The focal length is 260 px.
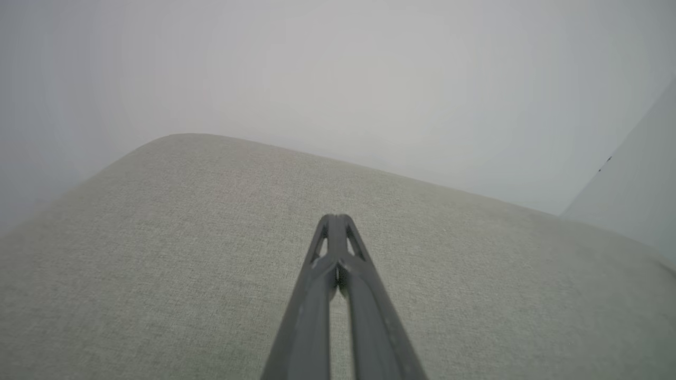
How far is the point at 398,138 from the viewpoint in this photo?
0.638 metres

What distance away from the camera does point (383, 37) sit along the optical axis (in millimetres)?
517

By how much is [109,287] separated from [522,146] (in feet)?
2.644

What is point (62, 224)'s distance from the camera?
24.1 centimetres

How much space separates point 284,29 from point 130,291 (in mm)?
515

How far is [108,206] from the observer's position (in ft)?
0.890

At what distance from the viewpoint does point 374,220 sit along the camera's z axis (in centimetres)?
32.5

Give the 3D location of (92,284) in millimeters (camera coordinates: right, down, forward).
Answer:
(-189, 81, 193)

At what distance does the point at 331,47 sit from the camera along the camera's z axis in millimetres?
535

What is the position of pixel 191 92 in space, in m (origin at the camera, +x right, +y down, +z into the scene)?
(-0.336, -0.209, 0.603)

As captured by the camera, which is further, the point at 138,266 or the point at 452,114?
the point at 452,114

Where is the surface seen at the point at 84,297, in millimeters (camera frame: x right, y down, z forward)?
(-187, 88, 184)

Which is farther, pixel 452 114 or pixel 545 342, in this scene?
pixel 452 114

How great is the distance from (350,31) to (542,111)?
0.482 metres

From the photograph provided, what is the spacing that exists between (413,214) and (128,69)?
697 mm

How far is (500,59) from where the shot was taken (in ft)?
1.736

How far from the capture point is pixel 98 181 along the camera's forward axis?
1.013 ft

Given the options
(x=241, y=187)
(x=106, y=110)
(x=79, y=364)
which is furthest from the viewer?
(x=106, y=110)

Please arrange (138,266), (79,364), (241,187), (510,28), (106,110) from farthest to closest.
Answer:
1. (106,110)
2. (510,28)
3. (241,187)
4. (138,266)
5. (79,364)

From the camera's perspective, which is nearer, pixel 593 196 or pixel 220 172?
pixel 220 172

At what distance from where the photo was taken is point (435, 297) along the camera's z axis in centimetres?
24.4

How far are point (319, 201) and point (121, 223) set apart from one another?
0.692ft

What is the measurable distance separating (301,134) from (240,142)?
7.59 inches
